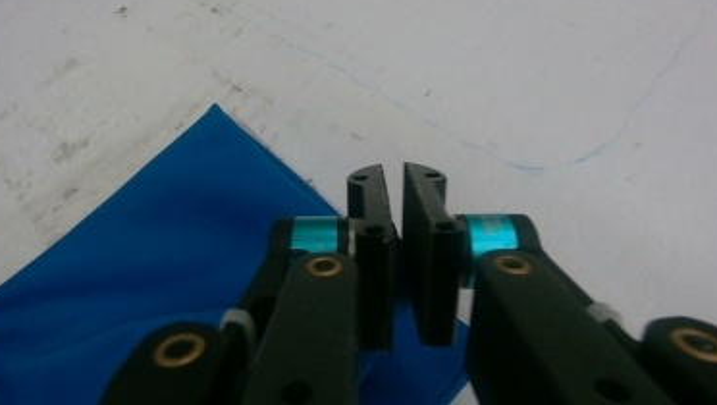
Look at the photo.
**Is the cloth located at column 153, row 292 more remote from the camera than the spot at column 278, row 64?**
no

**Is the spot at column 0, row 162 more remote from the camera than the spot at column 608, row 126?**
yes

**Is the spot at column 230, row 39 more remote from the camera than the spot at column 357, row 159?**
yes

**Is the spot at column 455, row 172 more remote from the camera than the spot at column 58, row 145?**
no

